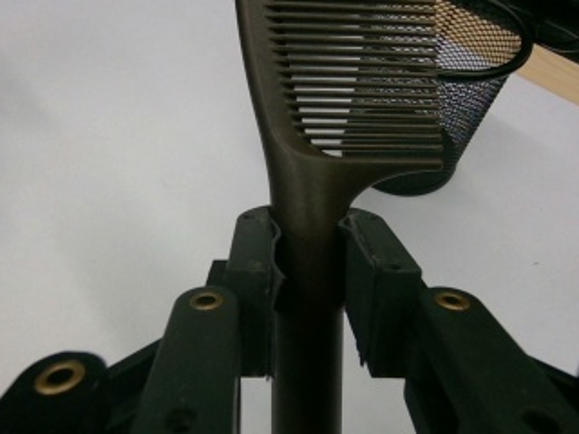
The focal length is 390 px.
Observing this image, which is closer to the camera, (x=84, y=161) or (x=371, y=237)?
(x=371, y=237)

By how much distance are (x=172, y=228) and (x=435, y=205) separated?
17.3 cm

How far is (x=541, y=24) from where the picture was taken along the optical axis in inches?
61.94

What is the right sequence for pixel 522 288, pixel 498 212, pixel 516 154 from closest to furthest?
pixel 522 288, pixel 498 212, pixel 516 154

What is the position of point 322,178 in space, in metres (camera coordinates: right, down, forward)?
(0.007, -0.009, 0.089)

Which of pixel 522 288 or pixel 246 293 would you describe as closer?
pixel 246 293

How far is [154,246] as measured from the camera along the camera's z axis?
240 millimetres

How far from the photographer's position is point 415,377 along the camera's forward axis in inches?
2.73

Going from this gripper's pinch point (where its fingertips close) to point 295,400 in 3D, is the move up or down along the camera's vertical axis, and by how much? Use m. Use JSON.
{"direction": "down", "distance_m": 0.036}

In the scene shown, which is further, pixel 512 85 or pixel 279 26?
pixel 512 85

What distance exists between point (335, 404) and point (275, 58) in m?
0.082

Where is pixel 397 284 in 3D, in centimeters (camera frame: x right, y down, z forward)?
(1.9, 1.2, 7.1)

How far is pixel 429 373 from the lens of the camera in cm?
6.6

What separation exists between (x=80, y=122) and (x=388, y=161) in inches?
11.15

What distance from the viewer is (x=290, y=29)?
94mm

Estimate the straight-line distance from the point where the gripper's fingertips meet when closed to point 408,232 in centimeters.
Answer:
15.9

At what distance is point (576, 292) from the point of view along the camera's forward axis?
0.236m

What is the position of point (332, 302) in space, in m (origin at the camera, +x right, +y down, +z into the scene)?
(0.010, 0.020, 0.091)

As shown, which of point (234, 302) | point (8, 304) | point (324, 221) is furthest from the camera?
point (8, 304)

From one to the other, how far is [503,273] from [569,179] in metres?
0.101

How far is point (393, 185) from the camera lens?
0.265 m

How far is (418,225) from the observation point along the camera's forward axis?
258 millimetres

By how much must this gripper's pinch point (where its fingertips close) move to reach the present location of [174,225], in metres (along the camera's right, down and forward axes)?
(-0.078, -0.001, 0.137)

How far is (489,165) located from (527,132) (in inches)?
2.04

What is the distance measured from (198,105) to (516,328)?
0.266 m

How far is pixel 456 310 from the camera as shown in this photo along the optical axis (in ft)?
0.221

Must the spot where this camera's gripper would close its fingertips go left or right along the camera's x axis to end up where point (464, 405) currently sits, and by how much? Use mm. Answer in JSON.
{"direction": "right", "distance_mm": 18}
